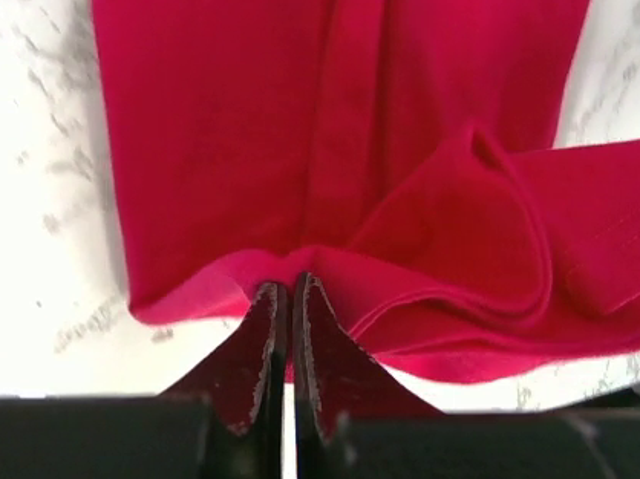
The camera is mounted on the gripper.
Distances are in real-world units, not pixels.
The spot at (605,236) lies at a distance from the spot at (199,181) of about 15.4 cm.
A straight line from the spot at (331,314) to the spot at (372,115) would be 16.0 cm long.
The depth of the spot at (276,280) is 14.3 cm.
Looking through the camera, the spot at (331,314) is about 11.6 cm away.
Straight-line distance, the spot at (276,280) to the spot at (388,210): 8.4 cm.
Relative to the camera, the spot at (388,210) is deeper than the spot at (605,236) by 3.0 cm.
The estimated depth of the spot at (372,115) from the camera is 25.9 cm.
